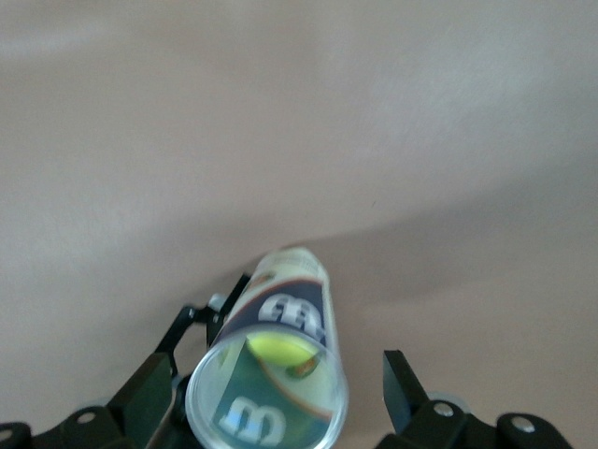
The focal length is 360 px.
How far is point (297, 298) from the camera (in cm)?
21.3
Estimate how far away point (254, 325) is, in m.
0.178
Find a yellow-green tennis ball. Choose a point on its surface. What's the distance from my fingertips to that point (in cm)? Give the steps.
Where the fingertips would meet: at (277, 357), depth ≈ 16.4 cm
Yellow-green tennis ball: at (283, 350), depth ≈ 18.3 cm
Forward = object depth − fingertip depth = 18.3 − 16.4 = 1.9 cm
Right of the fingertips ≈ 0.2 cm
Down from the fingertips ≈ 0.3 cm
Straight-line distance = √(forward² + right² + down²) = √(1.9² + 0.2² + 0.3²) = 1.9 cm
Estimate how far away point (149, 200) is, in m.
0.362
